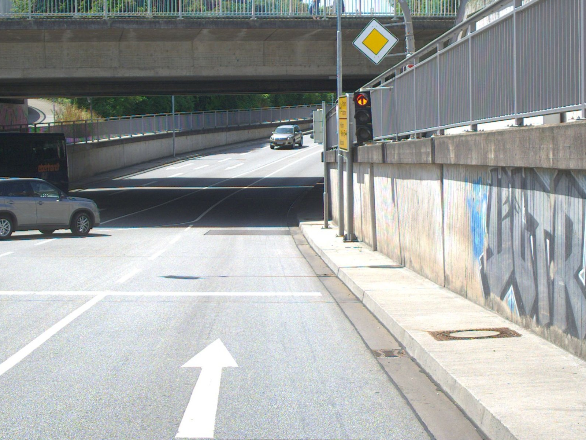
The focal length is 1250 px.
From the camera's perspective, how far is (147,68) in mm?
42809

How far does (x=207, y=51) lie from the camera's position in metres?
43.2

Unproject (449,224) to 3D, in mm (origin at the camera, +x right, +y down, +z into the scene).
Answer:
(2056, 62, 16520)

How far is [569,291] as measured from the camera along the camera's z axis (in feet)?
33.5

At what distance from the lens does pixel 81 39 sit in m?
41.7

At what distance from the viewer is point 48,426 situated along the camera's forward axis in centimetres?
796

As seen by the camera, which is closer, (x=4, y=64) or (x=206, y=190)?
(x=4, y=64)

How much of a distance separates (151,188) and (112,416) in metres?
52.9

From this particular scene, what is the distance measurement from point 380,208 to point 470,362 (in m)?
17.3

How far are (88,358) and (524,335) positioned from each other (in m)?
3.91

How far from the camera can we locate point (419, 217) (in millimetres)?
19780

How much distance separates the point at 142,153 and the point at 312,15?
38626 millimetres

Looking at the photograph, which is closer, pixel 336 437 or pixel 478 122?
pixel 336 437

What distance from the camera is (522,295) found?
12161 mm

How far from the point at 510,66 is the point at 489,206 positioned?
1712mm

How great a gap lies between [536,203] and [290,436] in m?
4.57

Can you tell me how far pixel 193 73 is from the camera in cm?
4312

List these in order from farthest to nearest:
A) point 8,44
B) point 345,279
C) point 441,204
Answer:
point 8,44 > point 345,279 > point 441,204

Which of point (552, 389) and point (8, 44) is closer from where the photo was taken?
point (552, 389)

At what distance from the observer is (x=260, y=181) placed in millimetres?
66364

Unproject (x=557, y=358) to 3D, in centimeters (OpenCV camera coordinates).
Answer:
(208, 108, 992)

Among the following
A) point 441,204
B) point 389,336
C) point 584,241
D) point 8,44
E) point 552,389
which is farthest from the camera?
point 8,44

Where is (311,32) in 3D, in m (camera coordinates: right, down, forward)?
(0.63, -6.21, 41.77)
